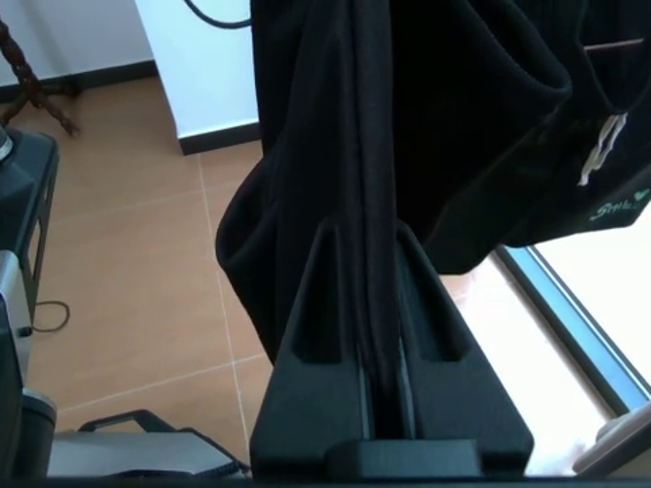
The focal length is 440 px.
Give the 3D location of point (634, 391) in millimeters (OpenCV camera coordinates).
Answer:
(810, 386, 1127)

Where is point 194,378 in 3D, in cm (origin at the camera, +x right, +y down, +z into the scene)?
(-38.0, 39.2, 127.5)

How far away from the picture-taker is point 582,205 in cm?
61.9

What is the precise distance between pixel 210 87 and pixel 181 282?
88.0 cm

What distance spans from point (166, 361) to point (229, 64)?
1.214 m

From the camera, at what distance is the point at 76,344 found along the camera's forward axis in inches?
53.69

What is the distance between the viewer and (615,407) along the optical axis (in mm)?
1137

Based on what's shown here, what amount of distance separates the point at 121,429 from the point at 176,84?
138.4 centimetres

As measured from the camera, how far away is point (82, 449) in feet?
2.982

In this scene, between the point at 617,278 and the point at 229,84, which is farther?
the point at 229,84

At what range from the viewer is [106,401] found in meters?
1.236

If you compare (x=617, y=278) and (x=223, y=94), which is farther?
(x=223, y=94)

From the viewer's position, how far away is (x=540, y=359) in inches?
49.97

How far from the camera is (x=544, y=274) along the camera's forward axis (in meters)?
1.411

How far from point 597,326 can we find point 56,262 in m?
1.819

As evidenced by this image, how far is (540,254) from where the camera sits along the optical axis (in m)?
1.450

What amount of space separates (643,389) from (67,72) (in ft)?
9.335

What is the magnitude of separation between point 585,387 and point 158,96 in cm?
230.6

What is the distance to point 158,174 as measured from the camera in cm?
191.2

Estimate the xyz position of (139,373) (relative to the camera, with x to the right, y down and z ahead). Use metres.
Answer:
(-0.550, 0.382, 1.292)

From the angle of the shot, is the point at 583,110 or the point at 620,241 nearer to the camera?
the point at 583,110

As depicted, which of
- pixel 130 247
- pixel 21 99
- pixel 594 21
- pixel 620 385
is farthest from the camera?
pixel 21 99

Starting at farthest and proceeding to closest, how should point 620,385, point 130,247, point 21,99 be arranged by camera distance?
point 21,99 > point 130,247 > point 620,385
